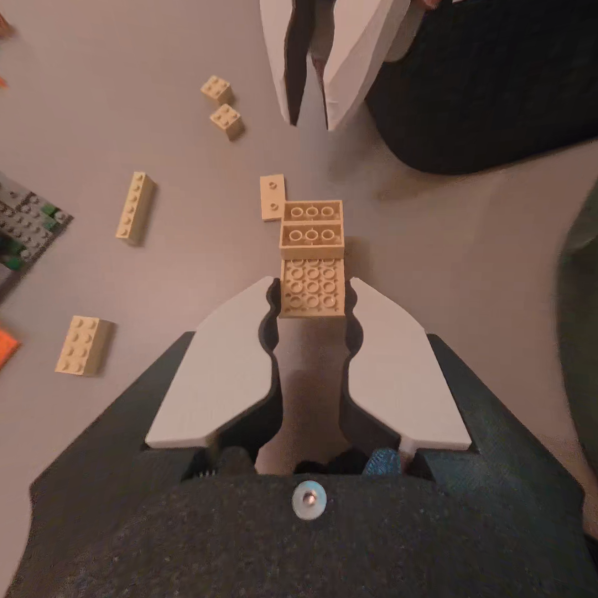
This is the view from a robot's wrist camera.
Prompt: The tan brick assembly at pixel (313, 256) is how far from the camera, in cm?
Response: 14.5 centimetres

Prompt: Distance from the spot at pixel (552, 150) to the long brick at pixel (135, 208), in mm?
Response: 275 millimetres

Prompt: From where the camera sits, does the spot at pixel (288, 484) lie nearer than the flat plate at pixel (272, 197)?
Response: yes

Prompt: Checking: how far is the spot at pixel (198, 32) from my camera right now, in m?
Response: 0.243 metres

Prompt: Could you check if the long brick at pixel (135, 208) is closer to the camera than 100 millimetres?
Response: no

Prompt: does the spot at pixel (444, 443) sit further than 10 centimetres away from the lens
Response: no

